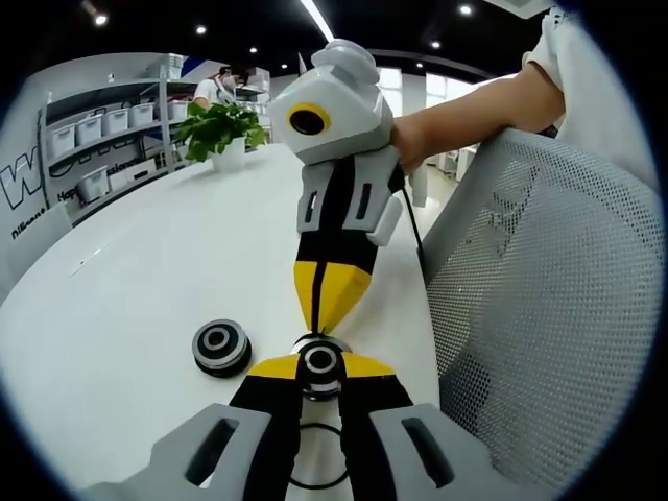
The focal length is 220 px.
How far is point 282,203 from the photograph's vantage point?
1.313ft

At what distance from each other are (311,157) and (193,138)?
73.5 centimetres

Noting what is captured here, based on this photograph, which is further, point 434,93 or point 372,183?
point 434,93

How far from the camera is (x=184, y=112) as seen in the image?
176.3 centimetres

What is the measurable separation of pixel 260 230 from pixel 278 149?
114.6cm

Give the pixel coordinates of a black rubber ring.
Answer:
[343,477]

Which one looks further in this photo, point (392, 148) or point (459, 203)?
point (459, 203)

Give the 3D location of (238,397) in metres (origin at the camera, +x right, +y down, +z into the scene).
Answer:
(-0.034, 0.052, 0.064)

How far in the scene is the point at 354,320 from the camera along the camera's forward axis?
172 mm

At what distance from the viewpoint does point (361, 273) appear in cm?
13.3

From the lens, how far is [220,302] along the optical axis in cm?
18.7

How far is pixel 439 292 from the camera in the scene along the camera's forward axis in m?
0.197

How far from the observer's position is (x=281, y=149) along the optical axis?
1.243 m

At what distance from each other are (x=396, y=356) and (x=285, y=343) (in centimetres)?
8.2

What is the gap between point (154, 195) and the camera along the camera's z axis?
22.99 inches

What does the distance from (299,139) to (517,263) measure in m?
0.188

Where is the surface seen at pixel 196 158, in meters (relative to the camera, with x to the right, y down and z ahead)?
(-0.494, -0.359, 0.658)

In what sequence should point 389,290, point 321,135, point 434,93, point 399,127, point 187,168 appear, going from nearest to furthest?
point 321,135, point 399,127, point 389,290, point 187,168, point 434,93
